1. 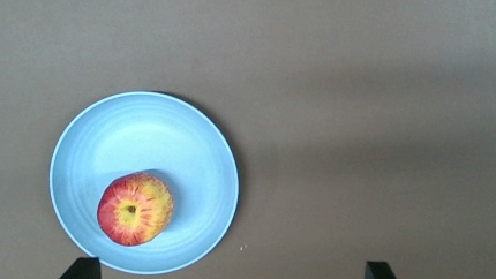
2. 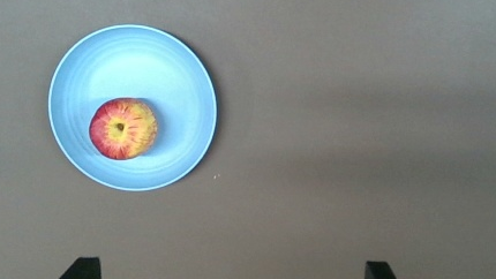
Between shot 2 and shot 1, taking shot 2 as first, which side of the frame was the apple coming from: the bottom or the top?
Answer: the top
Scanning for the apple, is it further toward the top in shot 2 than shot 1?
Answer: yes
